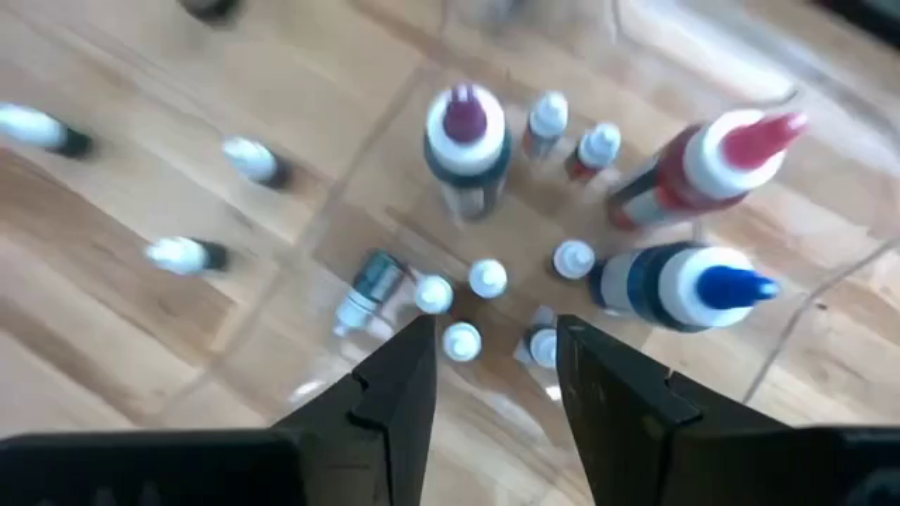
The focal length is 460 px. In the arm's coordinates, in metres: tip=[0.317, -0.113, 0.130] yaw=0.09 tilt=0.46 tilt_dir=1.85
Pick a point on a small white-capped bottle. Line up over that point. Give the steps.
Small white-capped bottle: pixel (488, 280)
Spot straight below the gripper: (499, 311)
Gap right in the image ~ -0.006 m
Gap up in the image ~ 0.016 m
Image right, in the arm's axes = (cos(yaw), sin(yaw)) = (cos(0.09), sin(0.09)) = (0.996, 0.090)
Image up, in the arm's axes = (-sin(yaw), cos(yaw)) = (-0.090, 0.996)
Move = gap right * image right + gap up * image up = -0.006 * (0.996, 0.090) + 0.016 * (-0.090, 0.996) = (-0.007, 0.015) m
New position = tip + move = (0.317, -0.113) + (-0.007, 0.015) = (0.310, -0.098) m
Length of the move = sqrt((-0.007)**2 + 0.015**2) = 0.017 m
Already lined up (within 0.02 m)? 0.017 < 0.02, so yes
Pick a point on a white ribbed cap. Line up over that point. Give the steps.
White ribbed cap: pixel (432, 287)
Spot straight below the gripper: (499, 311)
Gap right in the image ~ -0.031 m
Gap up in the image ~ 0.013 m
Image right, in the arm's axes = (cos(yaw), sin(yaw)) = (cos(0.09), sin(0.09)) = (0.996, 0.090)
Image up, in the arm's axes = (-sin(yaw), cos(yaw)) = (-0.090, 0.996)
Move = gap right * image right + gap up * image up = -0.031 * (0.996, 0.090) + 0.013 * (-0.090, 0.996) = (-0.032, 0.010) m
New position = tip + move = (0.317, -0.113) + (-0.032, 0.010) = (0.285, -0.103) m
Length of the move = sqrt((-0.032)**2 + 0.010**2) = 0.034 m
Already lined up (within 0.02 m)? 0.034 >= 0.02, so no
